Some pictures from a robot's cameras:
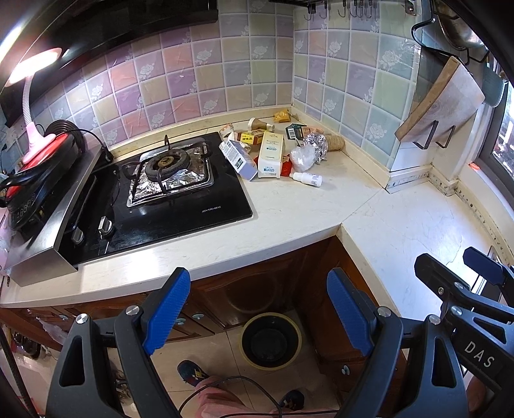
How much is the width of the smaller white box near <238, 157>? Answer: about 4.3 centimeters
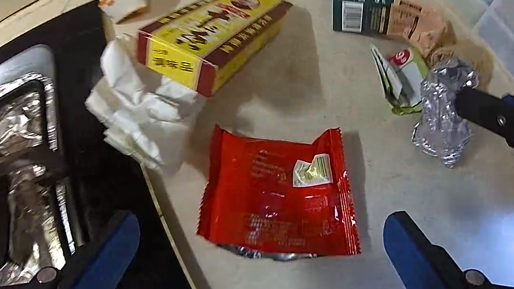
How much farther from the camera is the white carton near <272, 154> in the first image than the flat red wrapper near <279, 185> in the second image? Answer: 24.8 centimeters
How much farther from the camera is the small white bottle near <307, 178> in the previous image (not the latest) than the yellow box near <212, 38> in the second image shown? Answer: 24.1 centimeters
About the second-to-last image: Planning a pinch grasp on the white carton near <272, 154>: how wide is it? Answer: about 5.2 centimeters
